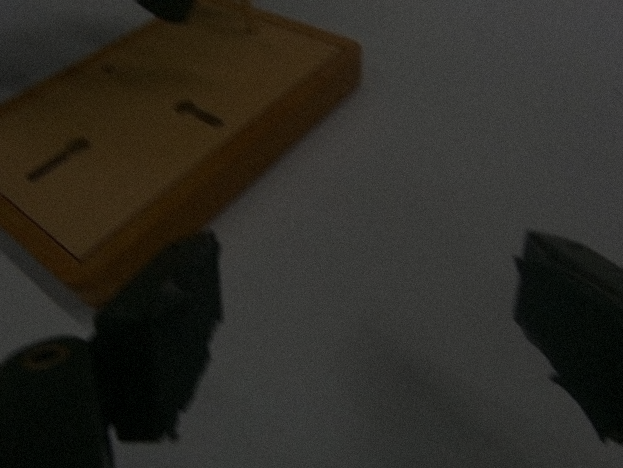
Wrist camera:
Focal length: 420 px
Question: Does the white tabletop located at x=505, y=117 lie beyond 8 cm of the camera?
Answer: yes

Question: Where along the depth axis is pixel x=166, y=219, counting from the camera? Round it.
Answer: around 16 cm

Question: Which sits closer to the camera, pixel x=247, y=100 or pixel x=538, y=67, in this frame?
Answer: pixel x=247, y=100

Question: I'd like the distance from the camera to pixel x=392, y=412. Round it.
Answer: around 13 cm

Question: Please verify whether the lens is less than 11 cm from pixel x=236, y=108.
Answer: no

